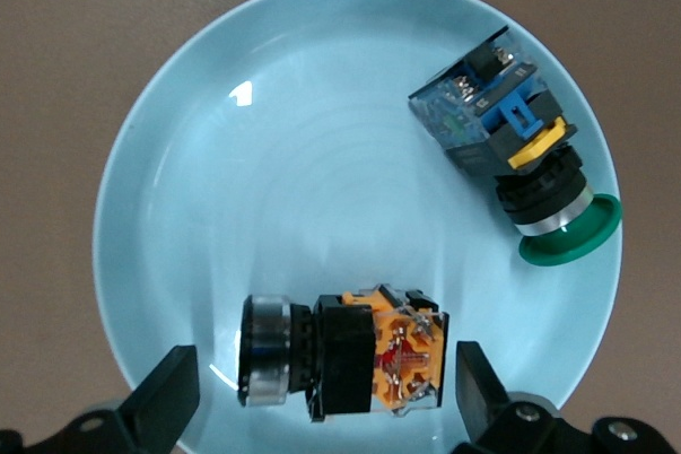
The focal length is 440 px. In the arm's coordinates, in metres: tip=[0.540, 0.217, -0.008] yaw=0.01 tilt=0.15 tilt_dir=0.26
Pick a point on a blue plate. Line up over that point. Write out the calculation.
Blue plate: at (274, 168)
Going straight down, the gripper lands at: (329, 353)
Error right in the image ≈ -0.018 m
Error up in the image ≈ 0.070 m
Image right, in the arm's axes = (cos(yaw), sin(yaw)) = (cos(0.01), sin(0.01)) = (1.000, 0.010)
Image up, in the arm's axes = (-sin(yaw), cos(yaw)) = (-0.010, 1.000)
Move = error right · image right + error up · image up = -0.018 · (1.000, 0.010) + 0.070 · (-0.010, 1.000) = (-0.019, 0.070) m
Target = tip + move = (0.540, 0.217) + (-0.019, 0.070) = (0.521, 0.287) m
Distance to move = √((-0.019)² + 0.070²) = 0.073 m
Lined up to begin with (within 0.02 m)? 0.073 ≥ 0.02, so no
